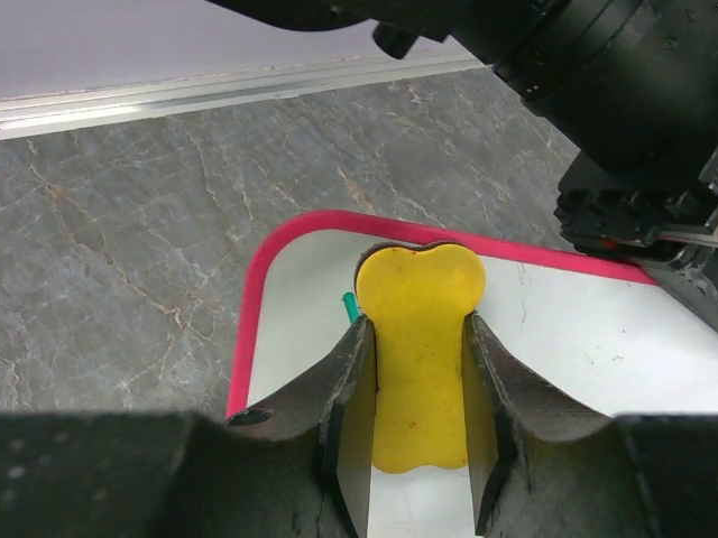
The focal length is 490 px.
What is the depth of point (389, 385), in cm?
13.7
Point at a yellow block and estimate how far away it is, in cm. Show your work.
Location: (420, 286)
Endpoints: (418, 250), (430, 464)
Apparent size = sqrt((430 - 418)**2 + (464 - 250)**2) = 214 px
Actual size ~ 6.2 cm
Depth = focal length * actual size / apparent size = 490 * 6.2 / 214 = 14.2 cm
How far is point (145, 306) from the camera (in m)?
0.32
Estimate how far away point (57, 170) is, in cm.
34.0
